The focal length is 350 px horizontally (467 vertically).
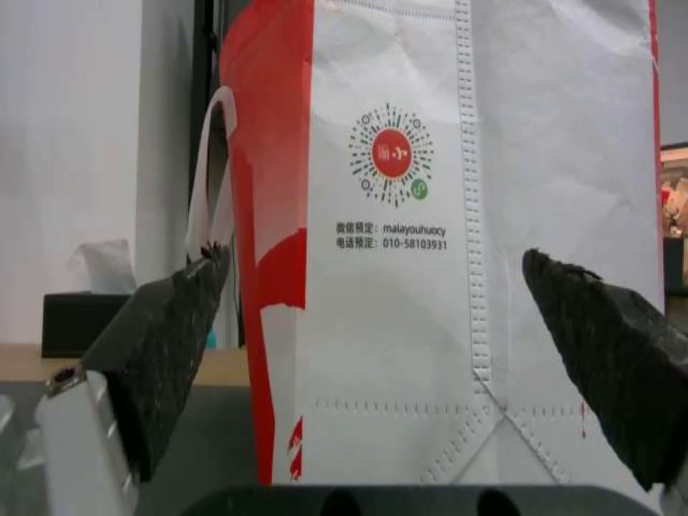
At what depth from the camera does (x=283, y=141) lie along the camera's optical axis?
19.8 centimetres

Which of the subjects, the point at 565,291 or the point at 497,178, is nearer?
the point at 565,291

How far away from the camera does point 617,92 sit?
19.4 centimetres

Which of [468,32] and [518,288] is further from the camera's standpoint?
[468,32]

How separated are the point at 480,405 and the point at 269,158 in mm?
151

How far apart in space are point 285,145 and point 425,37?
0.094m

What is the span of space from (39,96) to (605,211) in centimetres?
110.8

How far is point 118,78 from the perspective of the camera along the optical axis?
2.696 feet

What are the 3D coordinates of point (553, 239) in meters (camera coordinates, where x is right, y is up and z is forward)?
(0.109, 0.007, 0.183)

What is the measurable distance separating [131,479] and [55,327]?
81.6cm

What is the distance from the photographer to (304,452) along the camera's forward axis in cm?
17.4

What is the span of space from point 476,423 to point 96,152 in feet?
3.147

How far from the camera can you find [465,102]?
19.6 centimetres

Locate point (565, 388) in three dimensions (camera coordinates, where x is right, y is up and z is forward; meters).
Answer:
(0.113, -0.050, 0.178)

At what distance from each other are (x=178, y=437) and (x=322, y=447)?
0.283 m

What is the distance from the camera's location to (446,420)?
0.169 m

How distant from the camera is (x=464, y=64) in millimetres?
200

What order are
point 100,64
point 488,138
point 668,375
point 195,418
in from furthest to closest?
point 100,64 > point 195,418 > point 488,138 > point 668,375

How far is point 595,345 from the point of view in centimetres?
9.0

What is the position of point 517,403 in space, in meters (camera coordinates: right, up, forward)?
(0.085, -0.055, 0.173)

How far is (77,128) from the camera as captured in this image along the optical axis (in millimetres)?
820

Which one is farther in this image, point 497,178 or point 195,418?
point 195,418

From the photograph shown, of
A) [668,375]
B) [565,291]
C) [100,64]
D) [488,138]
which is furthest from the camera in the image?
[100,64]
